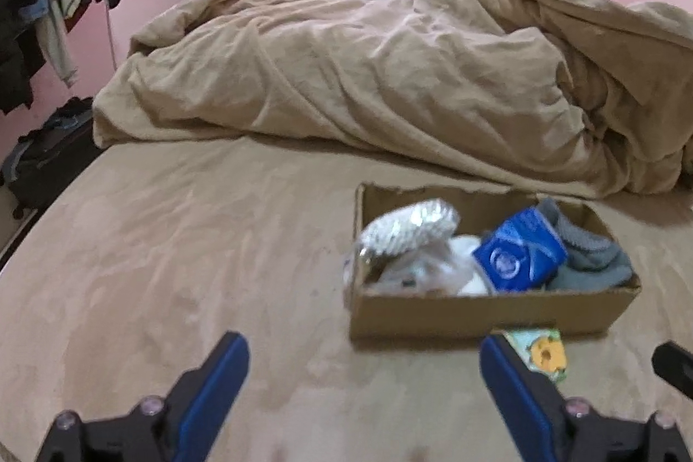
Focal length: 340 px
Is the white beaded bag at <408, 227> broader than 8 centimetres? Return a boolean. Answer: False
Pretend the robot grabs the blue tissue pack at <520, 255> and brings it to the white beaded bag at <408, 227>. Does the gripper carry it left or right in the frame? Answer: Left
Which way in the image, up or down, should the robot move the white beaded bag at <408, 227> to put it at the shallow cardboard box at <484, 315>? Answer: Down
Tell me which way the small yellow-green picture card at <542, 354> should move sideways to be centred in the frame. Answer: Left
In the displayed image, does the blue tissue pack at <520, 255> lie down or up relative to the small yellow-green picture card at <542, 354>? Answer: Up
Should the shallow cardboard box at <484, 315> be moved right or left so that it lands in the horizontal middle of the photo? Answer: Left
